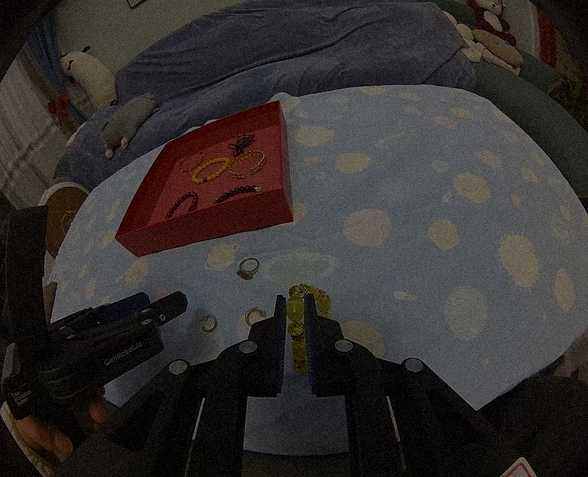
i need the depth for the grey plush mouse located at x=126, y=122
31.9 inches
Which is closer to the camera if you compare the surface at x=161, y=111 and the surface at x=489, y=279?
the surface at x=489, y=279
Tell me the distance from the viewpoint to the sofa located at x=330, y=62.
29.4 inches
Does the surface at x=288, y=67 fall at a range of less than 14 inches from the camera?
nope
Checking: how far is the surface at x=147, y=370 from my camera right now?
7.1 inches
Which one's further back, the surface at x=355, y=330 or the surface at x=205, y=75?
the surface at x=205, y=75
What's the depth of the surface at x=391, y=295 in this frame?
6.8 inches
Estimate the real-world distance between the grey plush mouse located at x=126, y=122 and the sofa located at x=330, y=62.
41.2 inches
